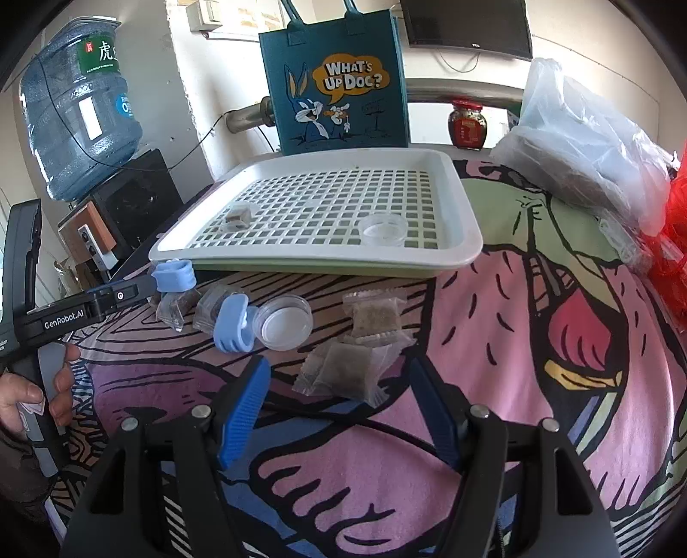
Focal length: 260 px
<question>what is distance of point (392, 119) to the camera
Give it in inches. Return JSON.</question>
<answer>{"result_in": 15.7}</answer>
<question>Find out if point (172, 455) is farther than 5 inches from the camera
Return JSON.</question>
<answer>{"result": false}</answer>
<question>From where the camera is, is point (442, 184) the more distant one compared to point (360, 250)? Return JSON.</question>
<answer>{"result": true}</answer>
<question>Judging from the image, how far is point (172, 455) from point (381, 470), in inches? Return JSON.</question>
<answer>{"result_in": 3.6}</answer>
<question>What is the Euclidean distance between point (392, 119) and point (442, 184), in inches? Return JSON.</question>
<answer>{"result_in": 9.4}</answer>
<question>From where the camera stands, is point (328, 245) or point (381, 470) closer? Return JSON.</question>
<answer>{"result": "point (381, 470)"}</answer>
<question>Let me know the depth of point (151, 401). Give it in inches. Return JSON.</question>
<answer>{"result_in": 5.7}</answer>
